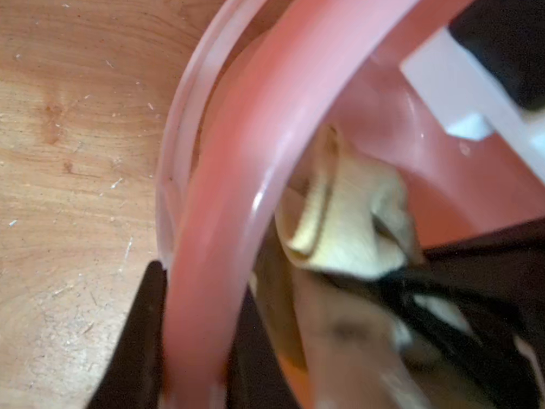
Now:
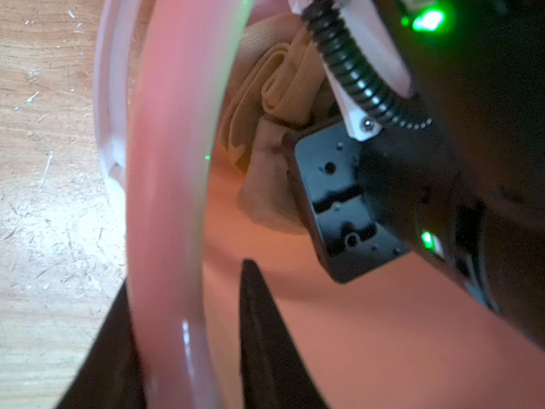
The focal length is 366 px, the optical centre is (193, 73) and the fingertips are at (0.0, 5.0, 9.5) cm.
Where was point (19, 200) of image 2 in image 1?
[99, 290]
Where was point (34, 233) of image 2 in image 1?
[111, 328]
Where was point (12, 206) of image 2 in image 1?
[92, 295]
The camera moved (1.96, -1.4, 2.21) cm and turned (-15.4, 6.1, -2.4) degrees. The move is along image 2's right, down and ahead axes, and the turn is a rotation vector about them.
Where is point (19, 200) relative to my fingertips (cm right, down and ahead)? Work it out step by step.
In image 1: (99, 290)
Lens distortion: small
With the camera's turn undone = (99, 290) rotated by (15.4, -6.1, 2.4) degrees = (62, 173)
Disparity in x = 62 - 19 = 43 px
Pixels from centre = 62 - 193 = -131 px
Depth = (focal length * move right - pixels from centre * move ahead) / disparity = (366 * 1.96 - (-131) * 2.21) / 43 = (717.36 - (-289.51)) / 43 = 1006.87 / 43 = 23.4 cm
Right of the camera ≈ -11.2 cm
Down from the camera ≈ 7.7 cm
Offset = (right, down, depth) - fingertips = (-11.2, 7.7, 23.4) - (0.0, 5.0, 9.5) = (-11.2, 2.7, 13.9) cm
Is that point where the fingertips would close? no
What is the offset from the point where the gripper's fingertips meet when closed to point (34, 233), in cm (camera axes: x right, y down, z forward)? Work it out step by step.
In image 1: (111, 328)
Lens distortion: small
With the camera's turn undone = (111, 328) rotated by (15.4, -6.1, 2.4) degrees = (75, 203)
Disparity in x = 75 - 34 = 41 px
Pixels from centre = 75 - 193 = -118 px
Depth = (focal length * move right - pixels from centre * move ahead) / disparity = (366 * 1.96 - (-118) * 2.21) / 41 = (717.36 - (-260.78)) / 41 = 978.14 / 41 = 23.9 cm
Right of the camera ≈ -10.4 cm
Down from the camera ≈ 9.8 cm
Offset = (right, down, depth) - fingertips = (-10.4, 9.8, 23.9) - (0.0, 5.0, 9.5) = (-10.4, 4.8, 14.4) cm
Is that point where the fingertips would close? no
